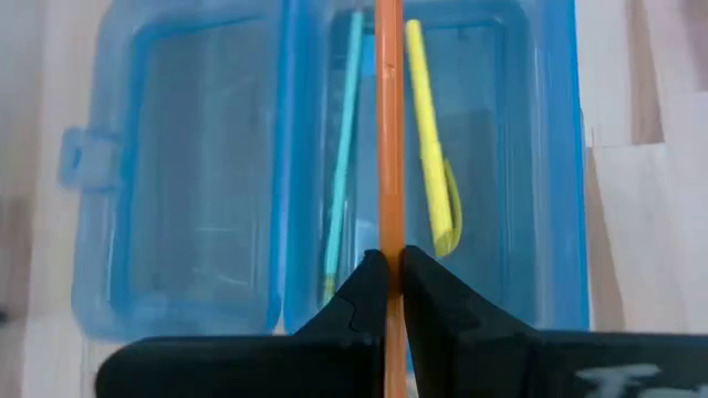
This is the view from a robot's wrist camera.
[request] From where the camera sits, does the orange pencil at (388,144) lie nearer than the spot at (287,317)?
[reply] yes
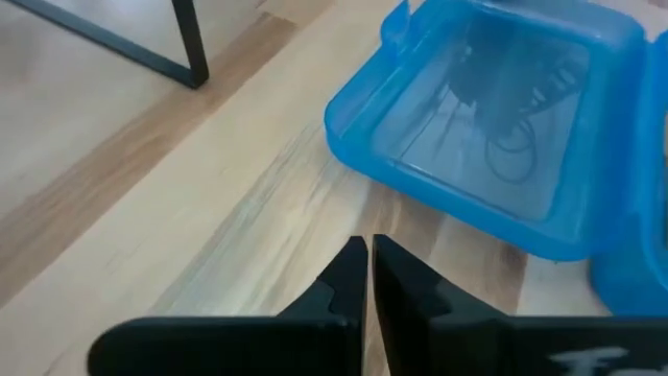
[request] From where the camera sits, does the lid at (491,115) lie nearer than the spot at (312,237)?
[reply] no
